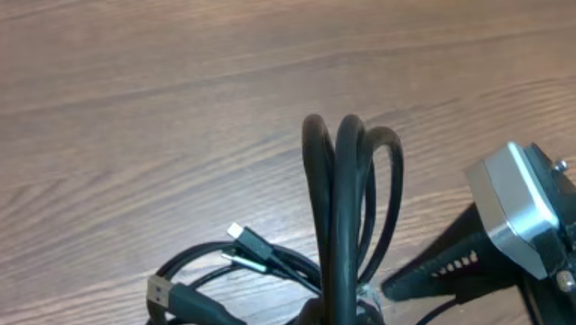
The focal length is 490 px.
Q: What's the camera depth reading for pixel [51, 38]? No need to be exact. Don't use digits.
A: Sixty-two centimetres.
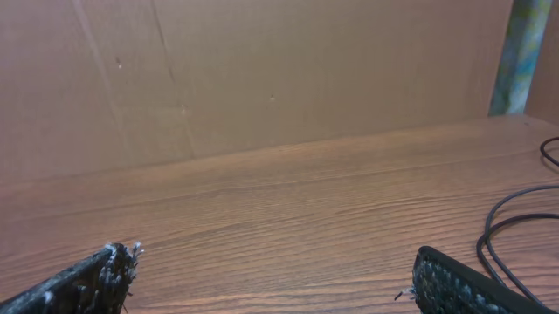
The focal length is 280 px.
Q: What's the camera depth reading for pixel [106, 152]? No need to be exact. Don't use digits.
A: Sixty-four centimetres.
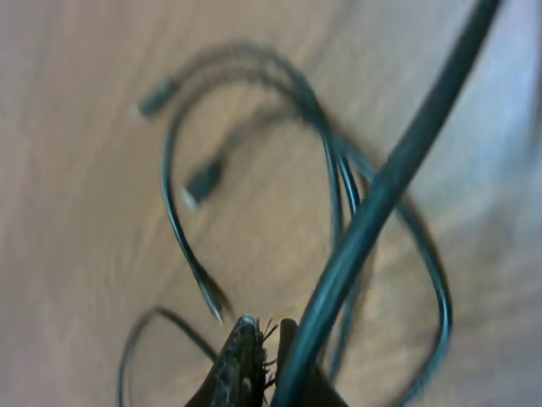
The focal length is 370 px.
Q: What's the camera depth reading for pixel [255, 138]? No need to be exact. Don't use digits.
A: Twenty-one centimetres.
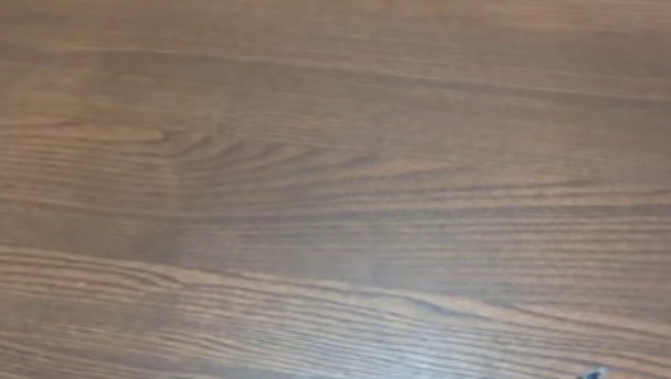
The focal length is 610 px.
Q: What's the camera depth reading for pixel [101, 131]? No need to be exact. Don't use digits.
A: Fifty-one centimetres.
